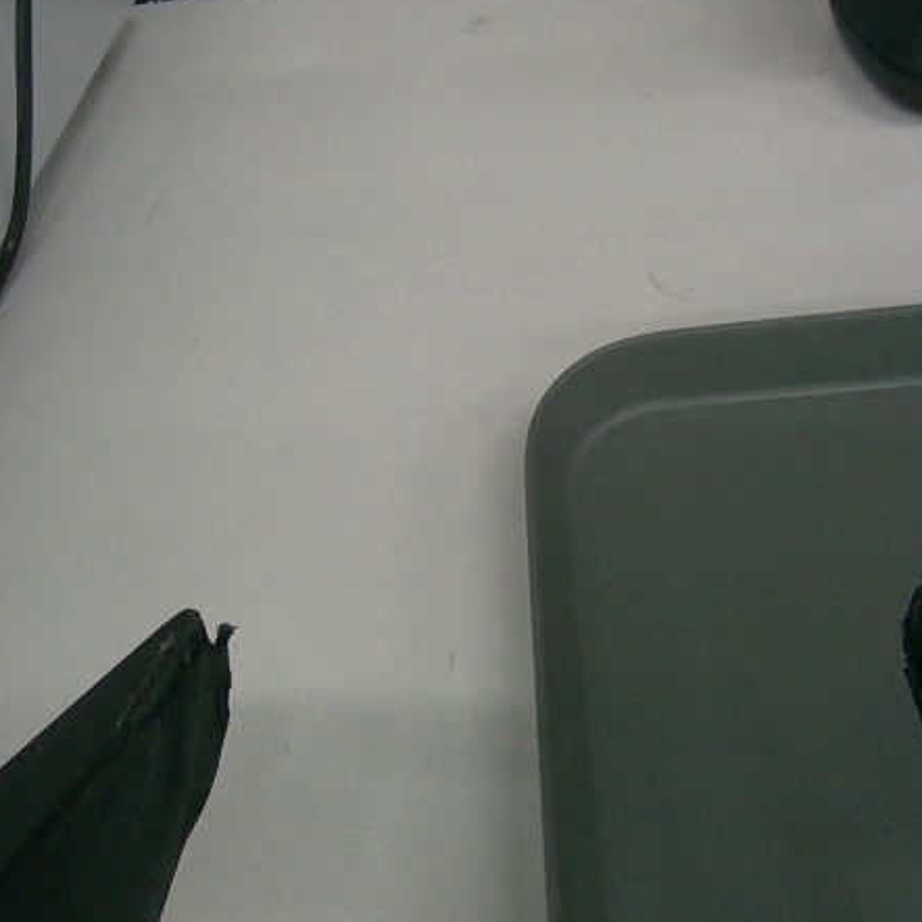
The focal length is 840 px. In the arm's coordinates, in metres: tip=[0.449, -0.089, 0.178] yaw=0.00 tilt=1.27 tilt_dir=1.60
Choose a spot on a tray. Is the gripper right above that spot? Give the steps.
Tray: pixel (745, 489)
Where the gripper would land: (561, 794)
Gap right in the image ~ 0.049 m
Gap up in the image ~ 0.069 m
Image right, in the arm's axes = (cos(yaw), sin(yaw)) = (cos(0.00), sin(0.00)) = (1.000, 0.000)
Image up, in the arm's axes = (-sin(yaw), cos(yaw)) = (0.000, 1.000)
Move = gap right * image right + gap up * image up = 0.049 * (1.000, 0.000) + 0.069 * (0.000, 1.000) = (0.049, 0.069) m
Goal = tip + move = (0.449, -0.089) + (0.049, 0.069) = (0.498, -0.020) m
Length of the move = sqrt(0.049**2 + 0.069**2) = 0.085 m
Lined up (within 0.02 m)? 0.085 >= 0.02, so no
